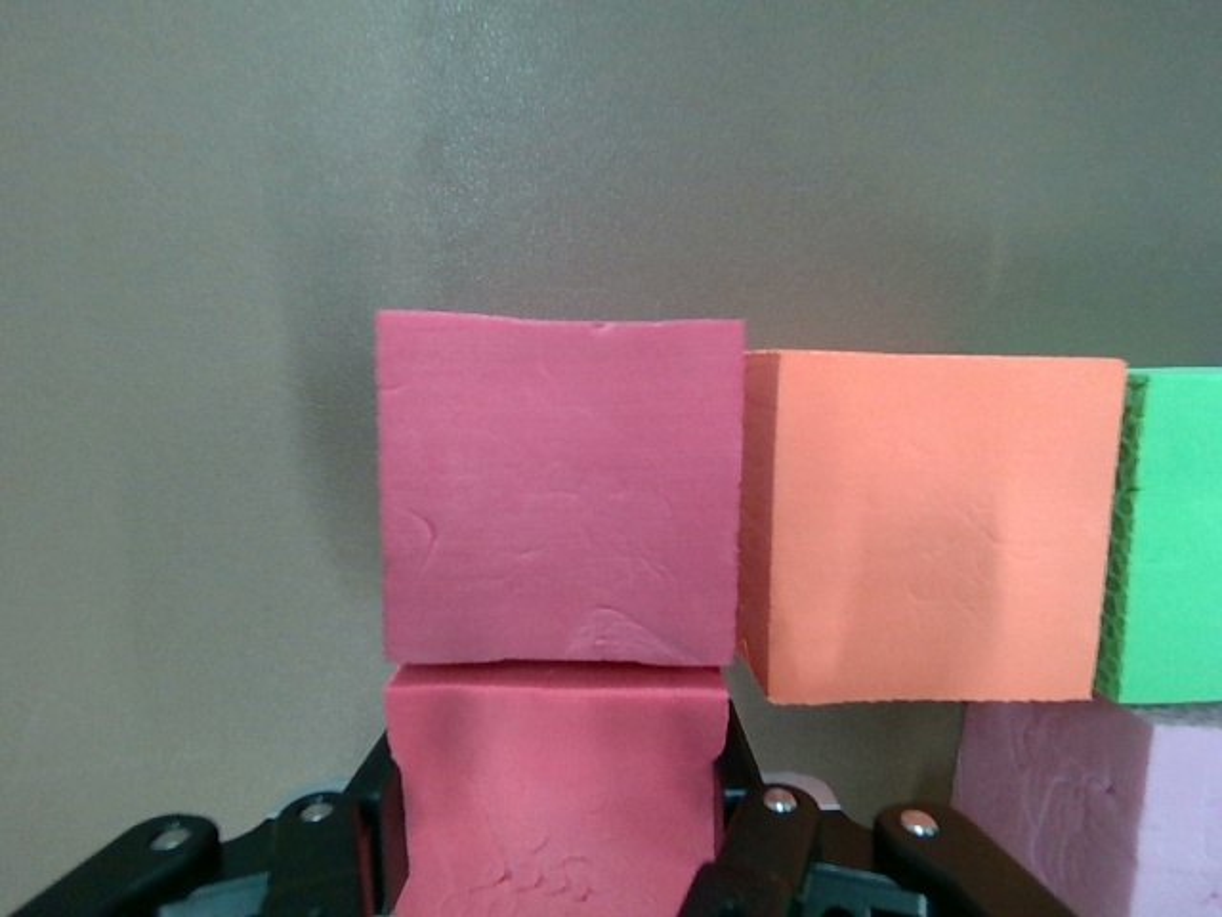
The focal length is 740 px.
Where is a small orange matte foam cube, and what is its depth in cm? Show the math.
Location: (927, 495)
Edge pixels: (927, 697), (935, 355)
Size in the image = sqrt((935 - 927)^2 + (697 - 355)^2) = 342 px
True size ≈ 5.7 cm
Depth = focal length * true size / size in the image = 740 * 5.7 / 342 = 12.3 cm
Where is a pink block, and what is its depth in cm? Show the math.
Location: (562, 457)
Edge pixels: (380, 486), (737, 491)
Size in the image = sqrt((737 - 380)^2 + (491 - 486)^2) = 357 px
True size ≈ 5.8 cm
Depth = focal length * true size / size in the image = 740 * 5.8 / 357 = 12.0 cm
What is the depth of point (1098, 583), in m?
0.123
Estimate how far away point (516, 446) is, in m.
0.118
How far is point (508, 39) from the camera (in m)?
0.166
